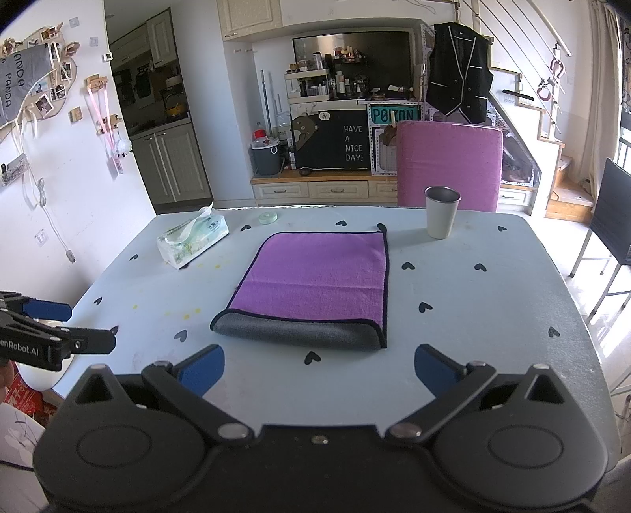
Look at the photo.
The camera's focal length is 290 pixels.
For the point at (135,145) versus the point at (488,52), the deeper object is the point at (135,145).
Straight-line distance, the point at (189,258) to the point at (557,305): eighty-three centimetres.
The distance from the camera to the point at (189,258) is sixty-seven centimetres.
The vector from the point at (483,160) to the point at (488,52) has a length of seventy-nine centimetres.
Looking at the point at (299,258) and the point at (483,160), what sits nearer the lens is the point at (299,258).
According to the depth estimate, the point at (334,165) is two hundred twenty-three centimetres from the camera.
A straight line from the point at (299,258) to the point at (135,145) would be two hundred seventy-two centimetres long.
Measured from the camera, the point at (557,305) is forty-four centimetres away.
